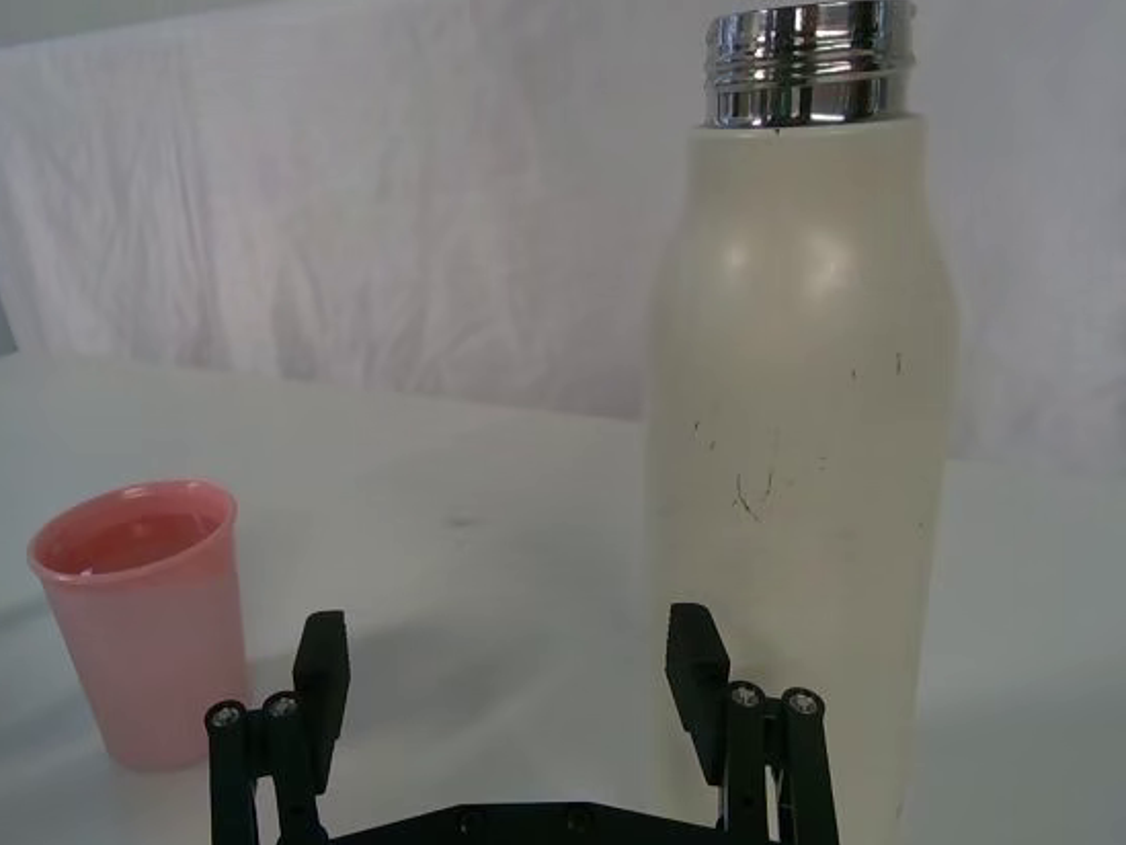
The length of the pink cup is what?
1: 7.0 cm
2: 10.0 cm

2

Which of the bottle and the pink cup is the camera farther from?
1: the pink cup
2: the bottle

1

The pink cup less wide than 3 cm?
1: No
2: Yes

1

